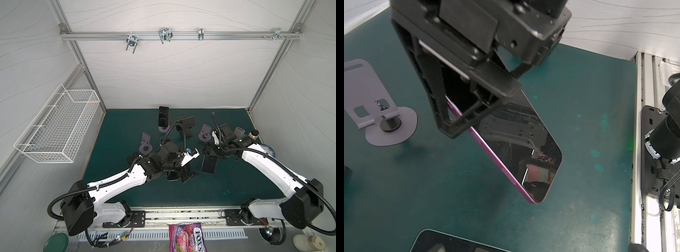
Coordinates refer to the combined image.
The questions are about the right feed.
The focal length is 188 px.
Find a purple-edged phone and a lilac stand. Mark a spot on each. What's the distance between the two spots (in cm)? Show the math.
Purple-edged phone: at (522, 154), depth ≈ 17.4 cm
Lilac stand: at (368, 104), depth ≈ 27.9 cm
Offset across the image ≈ 24.7 cm
Depth offset = 27.9 − 17.4 = 10.5 cm
Straight-line distance = √(offset across the image² + depth offset²) = √(24.7² + 10.5²) = 26.8 cm
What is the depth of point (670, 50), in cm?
50.5
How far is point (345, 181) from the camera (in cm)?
28.6
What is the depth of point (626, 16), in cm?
47.6
